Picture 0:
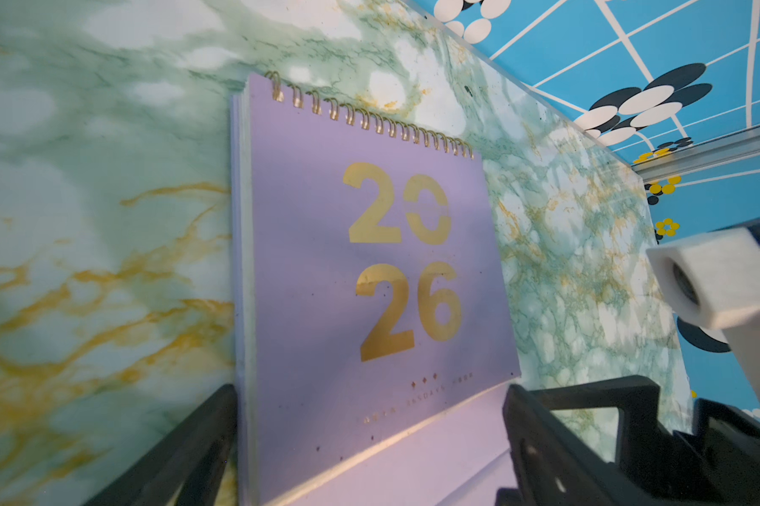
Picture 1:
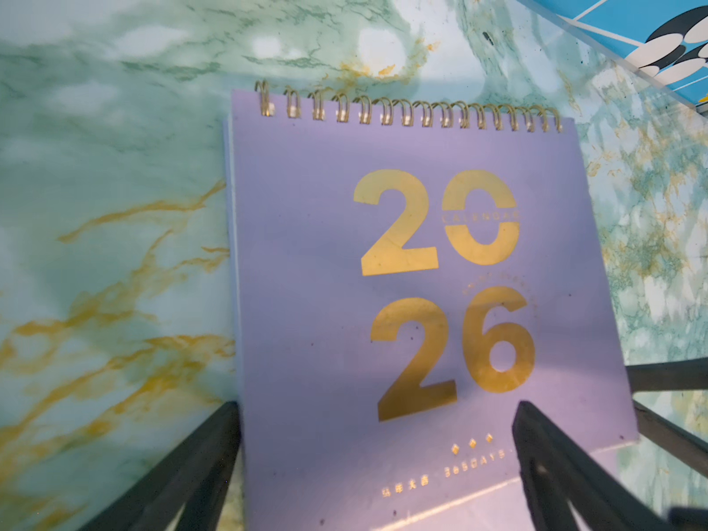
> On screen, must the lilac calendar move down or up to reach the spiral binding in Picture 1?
up
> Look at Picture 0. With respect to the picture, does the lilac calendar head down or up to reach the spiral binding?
up
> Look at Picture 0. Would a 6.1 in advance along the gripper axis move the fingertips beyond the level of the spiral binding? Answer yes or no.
yes
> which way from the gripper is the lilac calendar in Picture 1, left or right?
right
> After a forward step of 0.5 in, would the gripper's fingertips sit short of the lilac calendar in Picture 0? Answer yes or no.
yes
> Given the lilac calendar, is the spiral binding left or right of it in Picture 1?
left
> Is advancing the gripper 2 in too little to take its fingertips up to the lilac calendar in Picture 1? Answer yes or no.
no
